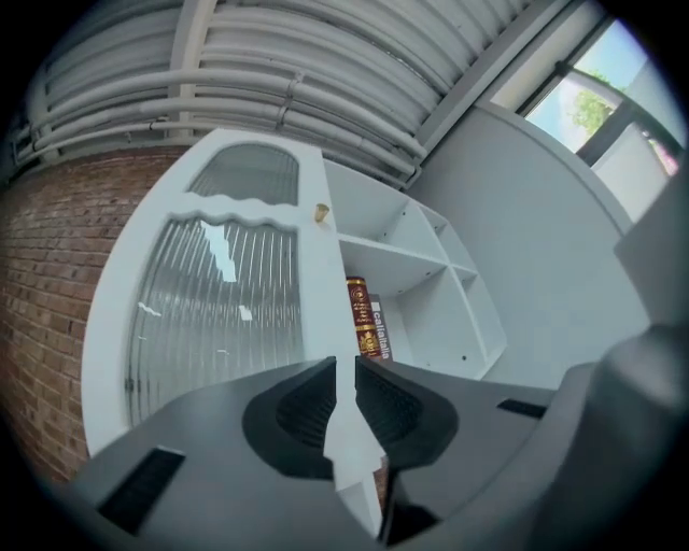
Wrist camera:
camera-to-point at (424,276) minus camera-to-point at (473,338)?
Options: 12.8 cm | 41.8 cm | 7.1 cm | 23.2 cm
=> 12.8 cm
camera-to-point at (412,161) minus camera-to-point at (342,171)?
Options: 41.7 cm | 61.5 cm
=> 61.5 cm
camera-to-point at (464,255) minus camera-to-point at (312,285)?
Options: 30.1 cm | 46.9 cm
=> 46.9 cm
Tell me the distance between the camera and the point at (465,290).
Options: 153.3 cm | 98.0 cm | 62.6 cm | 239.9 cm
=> 62.6 cm
